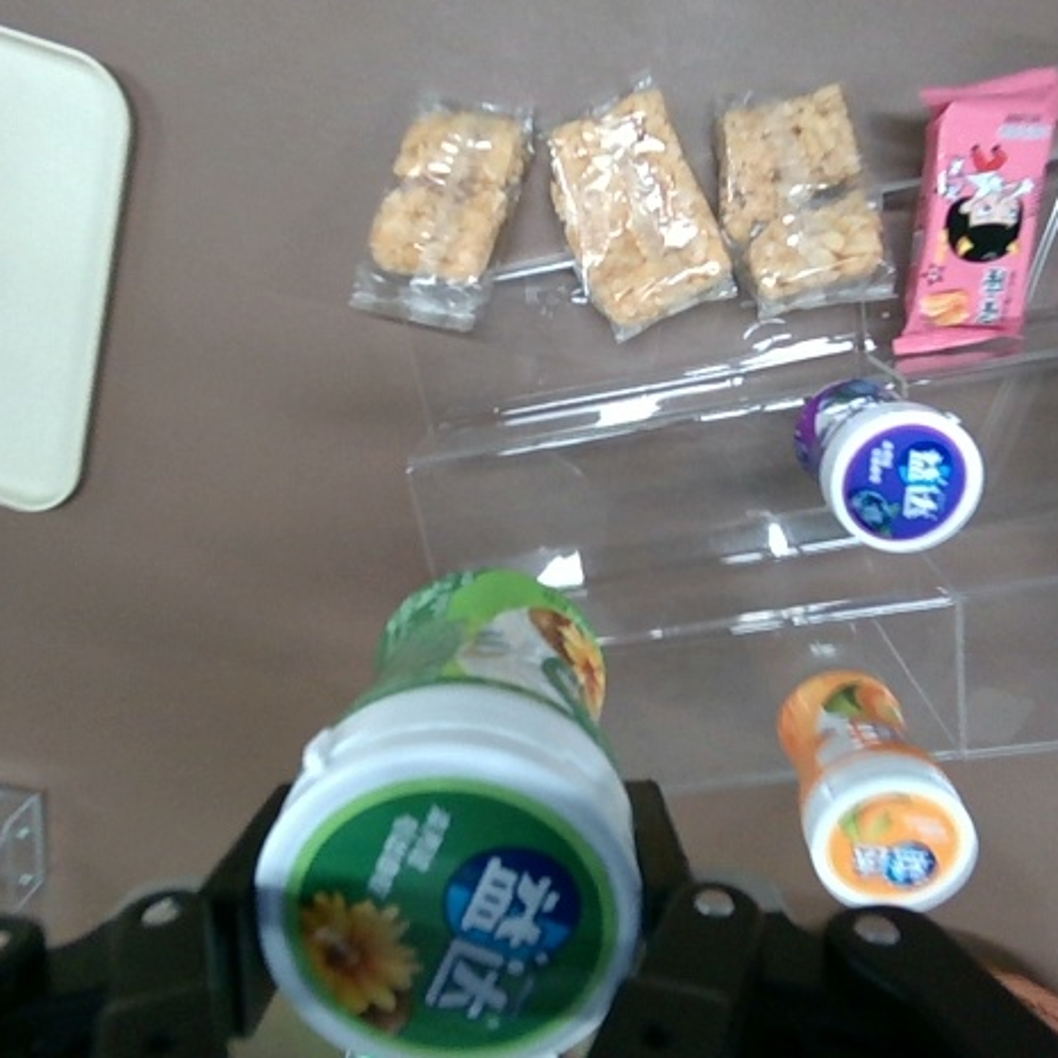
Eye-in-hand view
Query: Which way could the orange bottle at pixel <879, 797> slide in the image and risk hitting the green gum at pixel <451, 874>, left or right?
Result: left
Query: If I drag the green gum at pixel <451, 874> straight toward the orange bottle at pixel <879, 797>, which way does it move in the image, right or left?
Result: right
Query: Moving the orange bottle at pixel <879, 797> and the green gum at pixel <451, 874> only sideways so that one eclipses the other as seen from the camera, which does the eclipsing, the orange bottle at pixel <879, 797> or the green gum at pixel <451, 874>?
Result: the green gum
